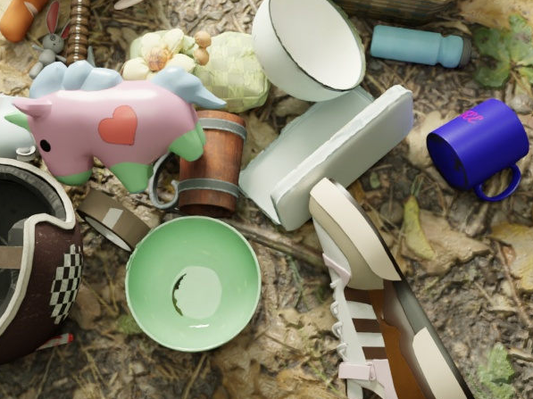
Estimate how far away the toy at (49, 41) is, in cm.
108.3
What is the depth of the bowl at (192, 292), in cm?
92.2
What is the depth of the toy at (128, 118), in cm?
91.0
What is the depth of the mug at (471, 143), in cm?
95.6
